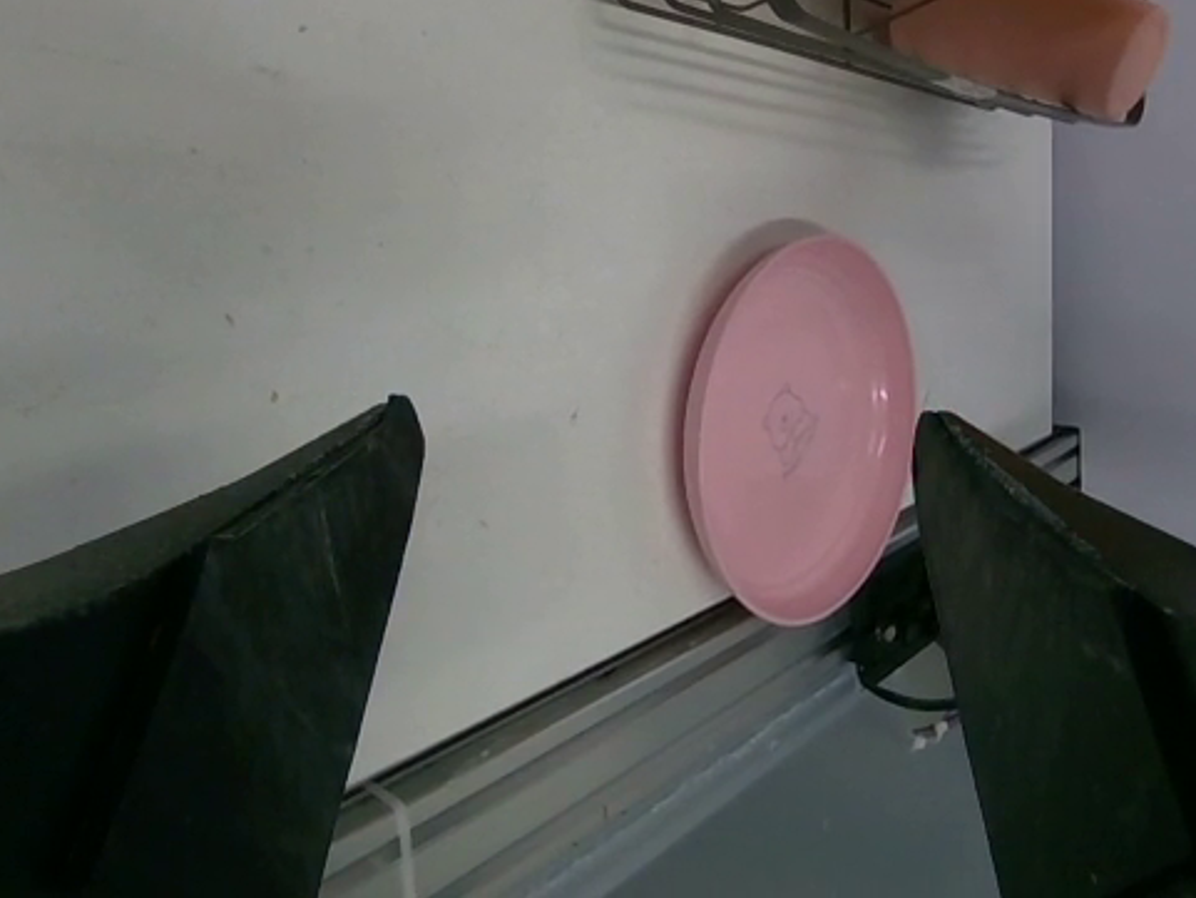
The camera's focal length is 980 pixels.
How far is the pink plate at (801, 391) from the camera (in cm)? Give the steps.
Real span: about 19.7 cm
Opposite edges: (777, 624), (820, 238)
Span in pixels = sqrt((820 - 777)^2 + (624 - 238)^2) = 388 px
Distance from the camera = focal length * real span / span in pixels = 980 * 19.7 / 388 = 49.8 cm
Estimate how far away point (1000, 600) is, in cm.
10.8
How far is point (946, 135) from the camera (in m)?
0.656
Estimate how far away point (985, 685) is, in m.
0.113
